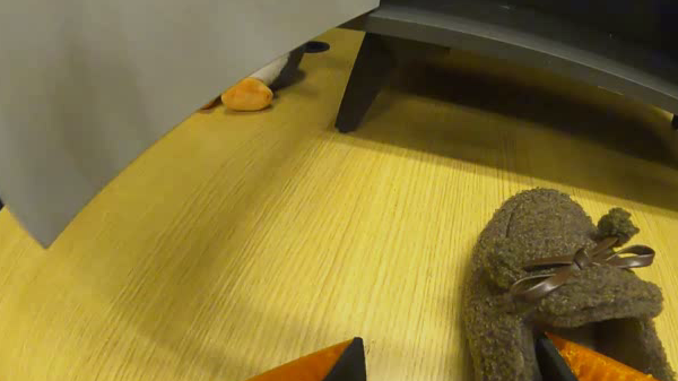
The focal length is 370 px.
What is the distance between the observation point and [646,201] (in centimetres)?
24.4

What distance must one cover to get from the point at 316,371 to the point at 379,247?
0.116 metres

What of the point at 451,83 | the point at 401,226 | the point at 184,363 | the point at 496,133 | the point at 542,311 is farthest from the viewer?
the point at 451,83

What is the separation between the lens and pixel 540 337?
0.400 feet

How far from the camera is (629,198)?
0.816ft

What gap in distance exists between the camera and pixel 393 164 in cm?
28.9

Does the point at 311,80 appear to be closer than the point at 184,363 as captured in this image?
No

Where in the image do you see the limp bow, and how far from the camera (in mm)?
(583, 258), 127 mm

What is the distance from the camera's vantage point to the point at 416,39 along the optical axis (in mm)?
240

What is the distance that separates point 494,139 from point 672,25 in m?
0.392

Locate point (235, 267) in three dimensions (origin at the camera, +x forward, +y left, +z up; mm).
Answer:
(213, 66, -52)

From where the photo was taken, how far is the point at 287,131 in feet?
1.069

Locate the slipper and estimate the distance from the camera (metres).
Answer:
[544,310], 0.119 metres

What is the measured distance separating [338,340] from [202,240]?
0.380 ft

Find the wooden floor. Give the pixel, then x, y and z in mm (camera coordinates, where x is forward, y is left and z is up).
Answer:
[248,253], at (221, 59, -44)

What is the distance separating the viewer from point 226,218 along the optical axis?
0.802 ft

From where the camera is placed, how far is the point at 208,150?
0.304 meters

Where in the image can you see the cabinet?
(598, 44)

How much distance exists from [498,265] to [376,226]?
101mm

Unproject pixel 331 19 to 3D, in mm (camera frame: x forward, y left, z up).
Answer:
(184, 11, 107)
